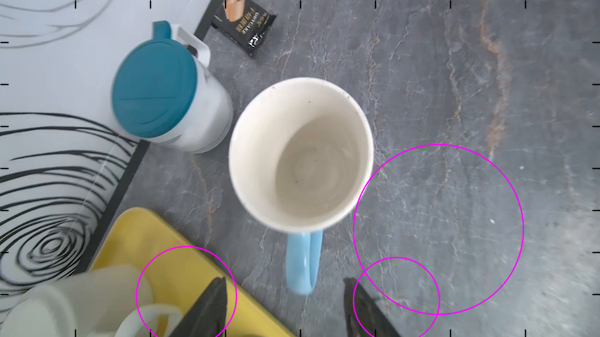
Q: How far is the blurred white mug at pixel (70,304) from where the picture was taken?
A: The blurred white mug at pixel (70,304) lies at roughly 186 mm from the camera.
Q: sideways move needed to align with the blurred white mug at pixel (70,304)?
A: With respect to the gripper tips, the lateral displacement of the blurred white mug at pixel (70,304) is 169 mm to the left.
